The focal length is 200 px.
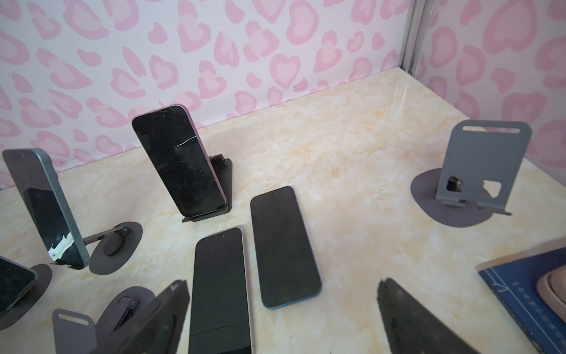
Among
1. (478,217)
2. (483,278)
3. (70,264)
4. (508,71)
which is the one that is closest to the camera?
(483,278)

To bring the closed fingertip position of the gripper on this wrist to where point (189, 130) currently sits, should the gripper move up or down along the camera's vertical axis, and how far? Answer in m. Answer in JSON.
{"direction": "up", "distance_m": 0.106}

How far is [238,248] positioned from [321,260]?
0.110 m

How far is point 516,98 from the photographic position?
313mm

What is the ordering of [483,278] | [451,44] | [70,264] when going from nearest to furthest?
[483,278]
[70,264]
[451,44]

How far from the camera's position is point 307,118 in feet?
1.398

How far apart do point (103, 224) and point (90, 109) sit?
0.274m

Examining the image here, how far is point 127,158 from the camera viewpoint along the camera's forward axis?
1.580 ft

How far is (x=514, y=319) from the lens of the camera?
0.577ft

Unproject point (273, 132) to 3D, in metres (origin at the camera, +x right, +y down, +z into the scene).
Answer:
(-0.016, -0.088, 0.421)

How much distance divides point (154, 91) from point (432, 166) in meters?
0.567

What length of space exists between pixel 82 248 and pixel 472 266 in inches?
17.92

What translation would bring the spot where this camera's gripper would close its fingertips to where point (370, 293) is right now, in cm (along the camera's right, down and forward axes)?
(9.7, 6.6, 11.8)

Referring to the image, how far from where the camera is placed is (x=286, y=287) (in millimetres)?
227

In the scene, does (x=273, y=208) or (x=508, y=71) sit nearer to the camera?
(x=273, y=208)

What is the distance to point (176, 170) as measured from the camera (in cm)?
27.3

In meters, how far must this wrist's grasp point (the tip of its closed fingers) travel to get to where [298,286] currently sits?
0.147

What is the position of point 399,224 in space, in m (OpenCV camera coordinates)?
(0.149, 0.055, 0.250)

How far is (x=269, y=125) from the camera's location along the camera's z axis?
17.29 inches

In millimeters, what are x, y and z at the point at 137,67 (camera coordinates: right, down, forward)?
(-306, -218, 420)

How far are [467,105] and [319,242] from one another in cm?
40.5

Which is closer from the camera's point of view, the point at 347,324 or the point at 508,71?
the point at 347,324

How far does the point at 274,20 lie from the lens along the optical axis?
0.403 metres

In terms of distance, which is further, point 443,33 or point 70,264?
point 443,33

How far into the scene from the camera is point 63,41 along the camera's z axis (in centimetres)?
37.3

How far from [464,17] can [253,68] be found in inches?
15.97

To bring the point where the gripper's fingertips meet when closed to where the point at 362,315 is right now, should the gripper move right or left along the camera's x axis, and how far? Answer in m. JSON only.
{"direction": "right", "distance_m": 0.084}
